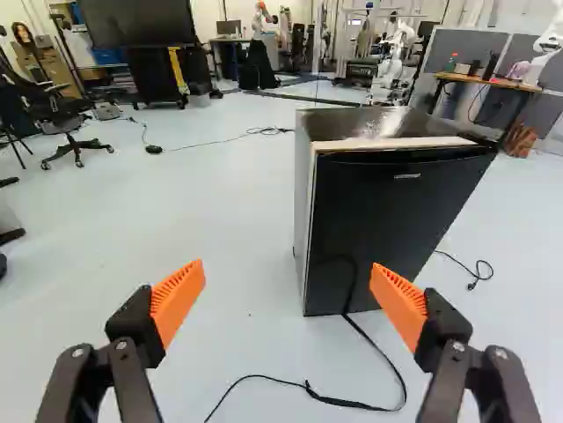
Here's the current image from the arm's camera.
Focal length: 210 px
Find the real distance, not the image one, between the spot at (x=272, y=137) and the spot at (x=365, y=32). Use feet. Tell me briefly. The estimated distance from the spot at (x=365, y=32) to the spot at (x=272, y=137) is 15.7 ft.
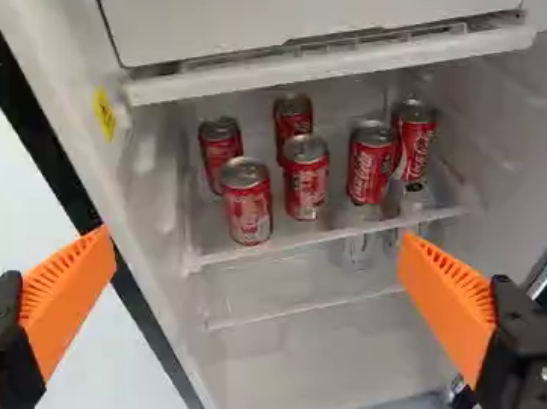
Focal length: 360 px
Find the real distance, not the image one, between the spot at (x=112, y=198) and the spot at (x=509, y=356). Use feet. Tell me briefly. The estimated distance from the spot at (x=509, y=356) to the spot at (x=112, y=198) is 0.8 ft.
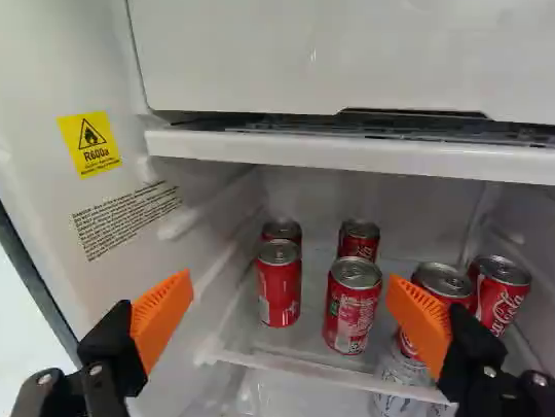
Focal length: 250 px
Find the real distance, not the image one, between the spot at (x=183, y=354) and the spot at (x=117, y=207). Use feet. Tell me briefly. The estimated distance from the spot at (x=117, y=207) to the spot at (x=183, y=354) is 0.6 ft.
